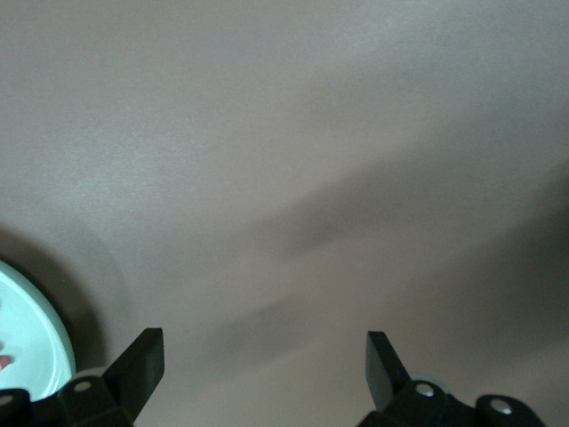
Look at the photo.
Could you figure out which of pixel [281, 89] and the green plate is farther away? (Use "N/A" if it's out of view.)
The green plate.

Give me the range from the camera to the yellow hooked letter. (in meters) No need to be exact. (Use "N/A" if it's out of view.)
N/A

